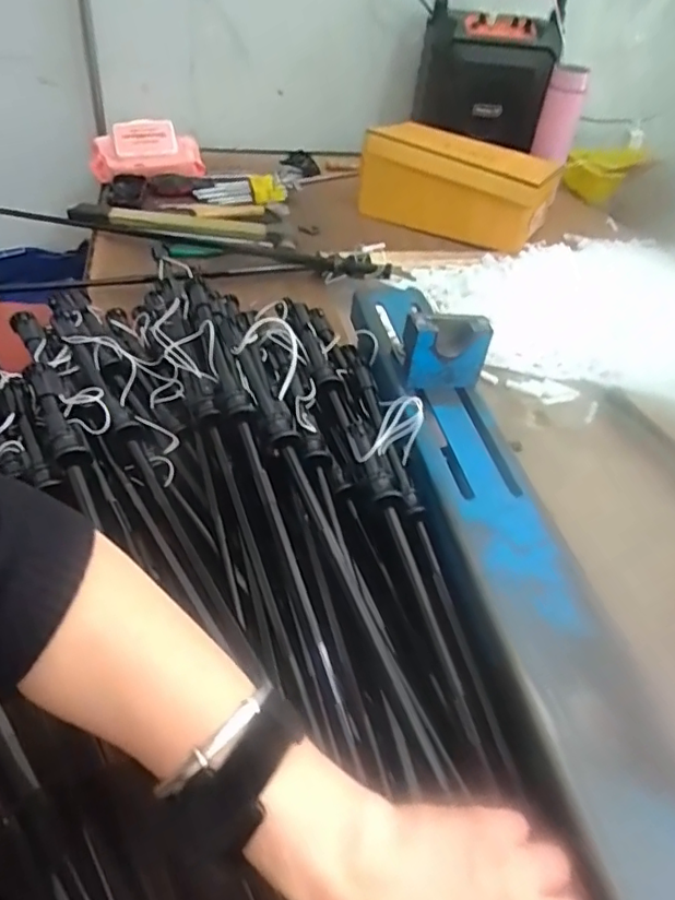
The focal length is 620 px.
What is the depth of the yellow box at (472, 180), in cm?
96.3
